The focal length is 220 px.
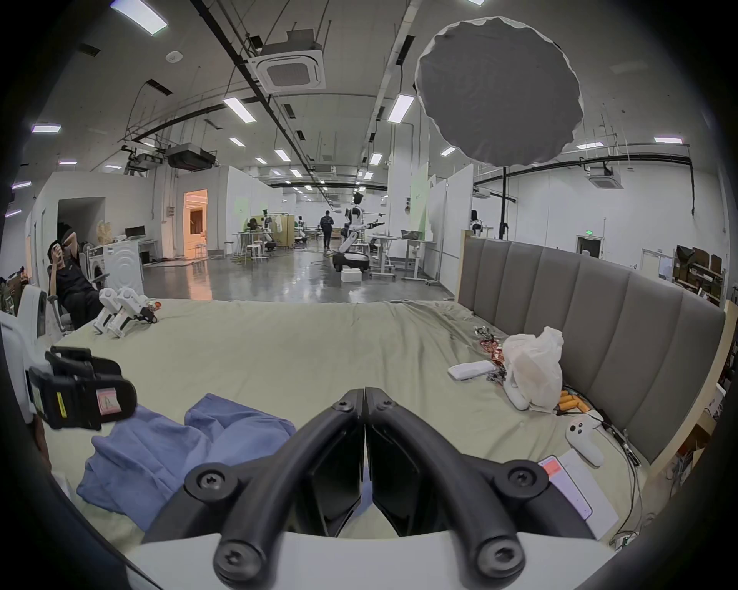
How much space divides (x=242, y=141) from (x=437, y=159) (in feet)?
21.47

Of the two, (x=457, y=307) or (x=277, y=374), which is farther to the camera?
(x=457, y=307)

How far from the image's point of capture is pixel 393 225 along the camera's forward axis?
558.2cm

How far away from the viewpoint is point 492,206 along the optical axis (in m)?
7.41

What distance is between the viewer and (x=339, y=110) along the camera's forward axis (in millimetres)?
4912

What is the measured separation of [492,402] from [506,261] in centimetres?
54.0

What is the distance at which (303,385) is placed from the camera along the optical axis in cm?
46.0

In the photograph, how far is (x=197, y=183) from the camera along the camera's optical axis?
4.98 metres

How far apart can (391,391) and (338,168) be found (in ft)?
26.59

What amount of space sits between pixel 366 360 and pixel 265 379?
26.9 centimetres

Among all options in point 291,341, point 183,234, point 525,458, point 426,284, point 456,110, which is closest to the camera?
point 525,458

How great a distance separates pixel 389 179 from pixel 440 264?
334.3 centimetres

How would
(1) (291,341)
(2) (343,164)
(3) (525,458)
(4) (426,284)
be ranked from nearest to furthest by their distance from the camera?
(3) (525,458) < (1) (291,341) < (4) (426,284) < (2) (343,164)

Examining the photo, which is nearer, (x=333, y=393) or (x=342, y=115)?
(x=333, y=393)

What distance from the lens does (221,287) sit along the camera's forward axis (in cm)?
299.3

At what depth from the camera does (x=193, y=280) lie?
10.770 feet

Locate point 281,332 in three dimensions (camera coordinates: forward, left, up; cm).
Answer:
(70.4, 30.3, -12.5)

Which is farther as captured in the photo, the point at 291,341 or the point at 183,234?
the point at 183,234

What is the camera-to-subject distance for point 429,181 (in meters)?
3.40

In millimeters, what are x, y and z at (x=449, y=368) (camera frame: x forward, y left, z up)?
(526, -208, -191)

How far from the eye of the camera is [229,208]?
5.51 meters

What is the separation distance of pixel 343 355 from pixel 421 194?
3.83 m

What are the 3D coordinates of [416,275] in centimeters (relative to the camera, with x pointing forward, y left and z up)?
(379.1, -82.7, 36.0)
